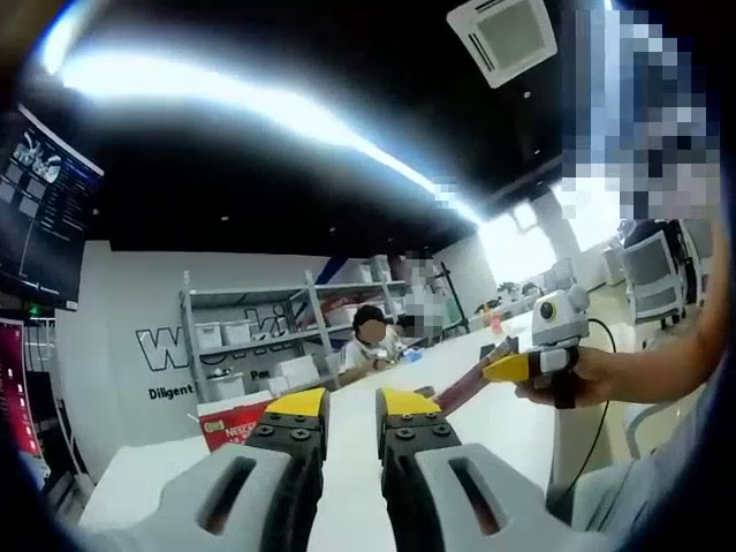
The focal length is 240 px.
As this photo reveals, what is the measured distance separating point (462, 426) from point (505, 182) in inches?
176.42

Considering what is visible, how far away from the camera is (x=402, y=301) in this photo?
4428 millimetres

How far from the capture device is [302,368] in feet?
8.130

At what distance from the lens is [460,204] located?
3.958 metres

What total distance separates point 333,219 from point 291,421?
10.991ft

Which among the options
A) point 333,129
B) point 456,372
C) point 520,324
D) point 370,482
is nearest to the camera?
point 370,482

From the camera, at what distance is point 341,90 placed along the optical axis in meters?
1.503

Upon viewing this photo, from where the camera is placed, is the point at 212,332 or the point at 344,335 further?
the point at 344,335

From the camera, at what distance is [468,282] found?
18.080 ft

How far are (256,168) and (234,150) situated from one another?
0.328m

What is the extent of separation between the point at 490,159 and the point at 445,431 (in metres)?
3.828

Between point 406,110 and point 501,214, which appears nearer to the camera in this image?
point 406,110

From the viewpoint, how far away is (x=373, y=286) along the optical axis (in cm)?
391.5

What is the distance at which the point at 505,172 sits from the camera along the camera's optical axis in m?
3.373

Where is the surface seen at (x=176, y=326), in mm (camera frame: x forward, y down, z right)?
(2037, 560, -2115)

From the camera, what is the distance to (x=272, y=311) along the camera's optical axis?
3066 millimetres

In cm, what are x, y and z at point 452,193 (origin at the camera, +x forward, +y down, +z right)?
(357.5, -132.5, 135.1)

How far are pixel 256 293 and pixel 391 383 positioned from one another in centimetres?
195.3

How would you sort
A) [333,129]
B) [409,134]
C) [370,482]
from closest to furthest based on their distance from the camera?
[370,482] < [333,129] < [409,134]

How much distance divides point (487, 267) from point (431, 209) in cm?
237.2

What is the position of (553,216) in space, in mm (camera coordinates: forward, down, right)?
(3971, -1286, 3990)

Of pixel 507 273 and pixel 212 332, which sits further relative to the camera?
pixel 507 273

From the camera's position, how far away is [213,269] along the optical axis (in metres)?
2.658
